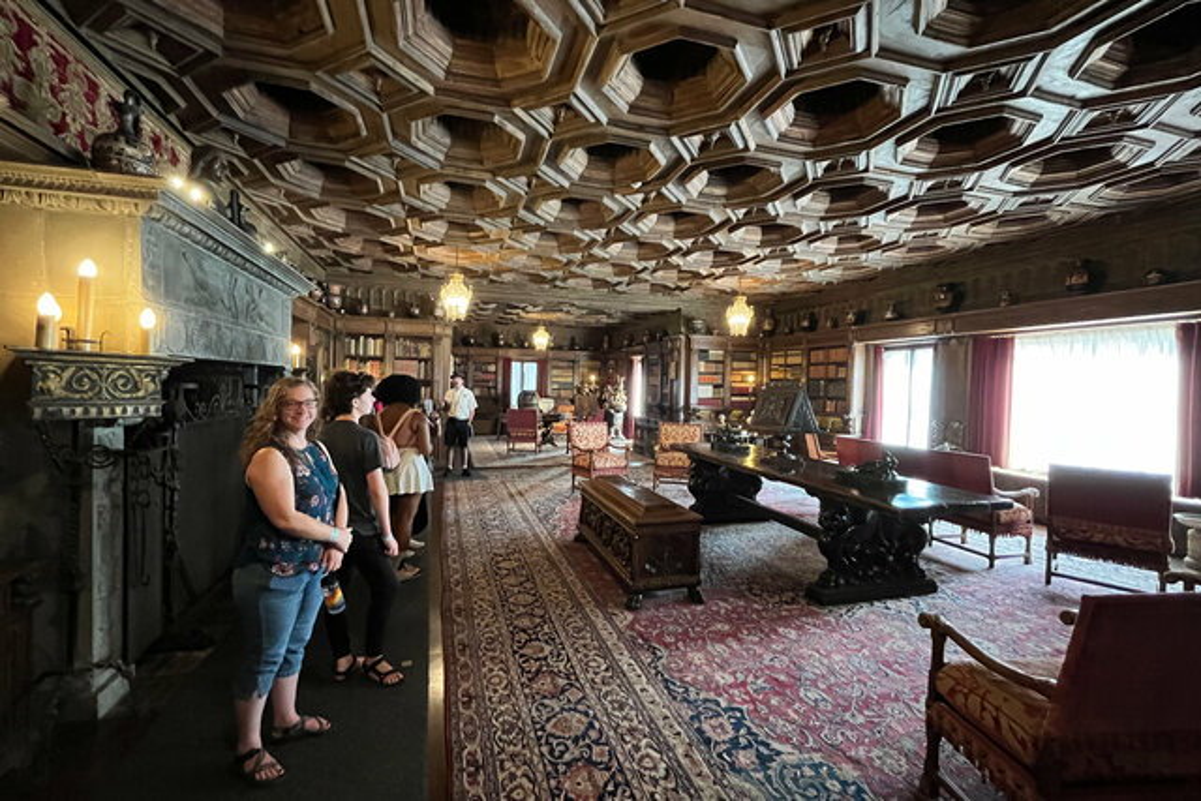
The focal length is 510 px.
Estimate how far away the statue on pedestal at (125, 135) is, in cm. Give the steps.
Edge pixels: (128, 88), (128, 174)
Physical size ≈ 35.1 cm
Size in the image = 174 − 88 = 86 px
Distance = focal length × physical size / size in the image = 510 × 35.1 / 86 = 208.2 cm
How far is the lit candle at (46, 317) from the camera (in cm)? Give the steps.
Edge pixels: (49, 291), (46, 350)
Physical size ≈ 19.7 cm
Size in the image = √((49 − 46)² + (350 − 291)²) = 59 px
Distance = focal length × physical size / size in the image = 510 × 19.7 / 59 = 170.3 cm
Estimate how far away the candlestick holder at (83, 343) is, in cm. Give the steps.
Edge pixels: (60, 337), (104, 344)
Physical size ≈ 16.7 cm
Size in the image = √((104 − 60)² + (344 − 337)²) = 45 px
Distance = focal length × physical size / size in the image = 510 × 16.7 / 45 = 189.3 cm
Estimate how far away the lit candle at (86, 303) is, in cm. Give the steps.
Edge pixels: (87, 258), (85, 350)
Physical size ≈ 33.1 cm
Size in the image = √((87 − 85)² + (350 − 258)²) = 92 px
Distance = focal length × physical size / size in the image = 510 × 33.1 / 92 = 183.5 cm
